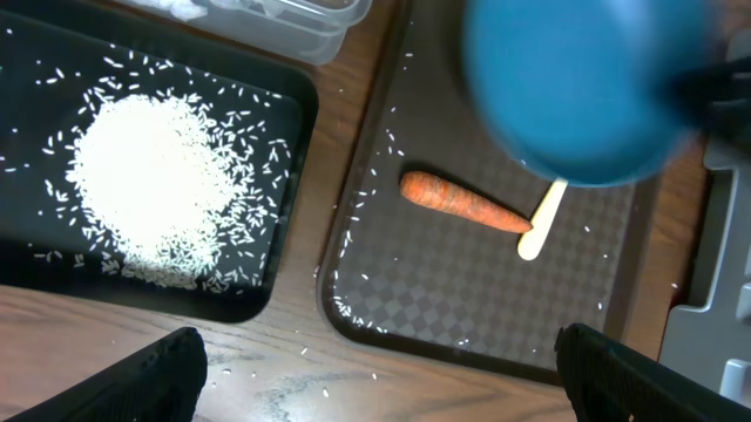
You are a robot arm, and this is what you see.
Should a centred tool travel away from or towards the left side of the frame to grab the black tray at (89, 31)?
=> Towards
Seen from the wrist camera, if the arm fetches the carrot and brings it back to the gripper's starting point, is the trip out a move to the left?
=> No
